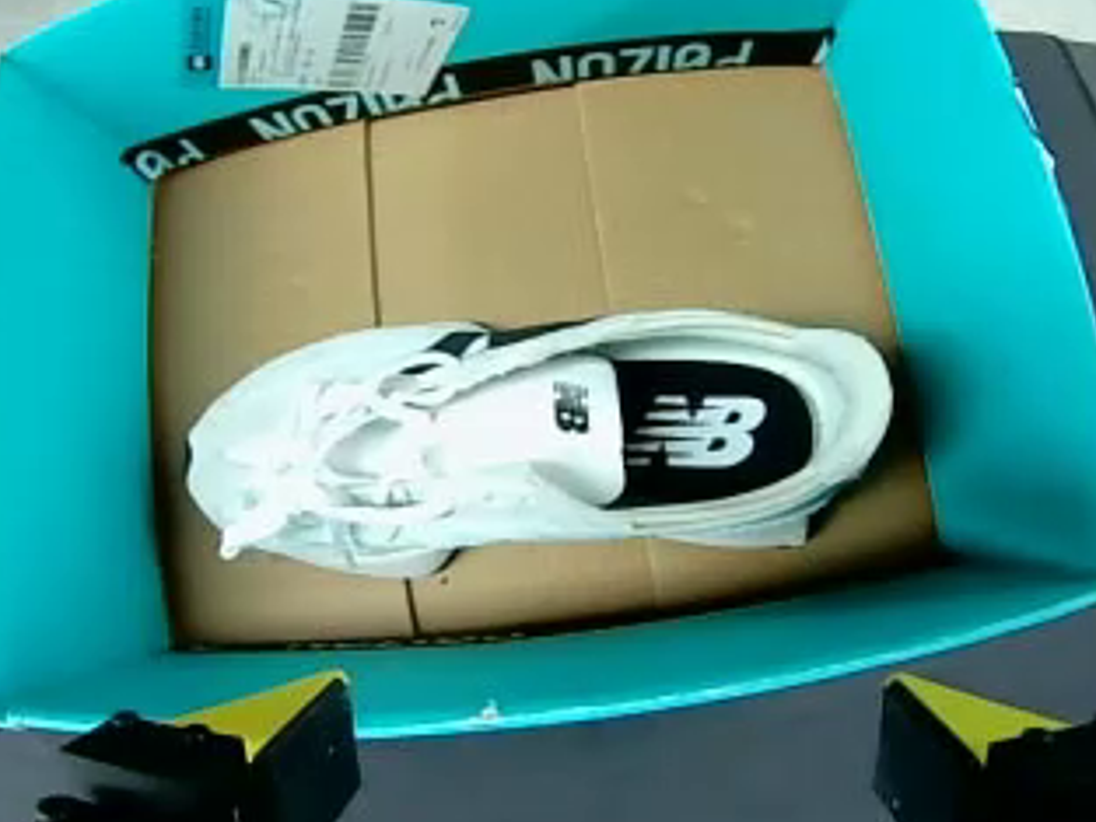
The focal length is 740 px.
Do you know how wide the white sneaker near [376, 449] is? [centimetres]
Just about 7 cm.
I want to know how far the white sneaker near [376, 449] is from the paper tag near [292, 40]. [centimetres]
My estimate is 19 cm.
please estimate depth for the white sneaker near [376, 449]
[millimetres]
Estimated at 257 mm.
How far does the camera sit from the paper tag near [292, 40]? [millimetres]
Approximately 277 mm.
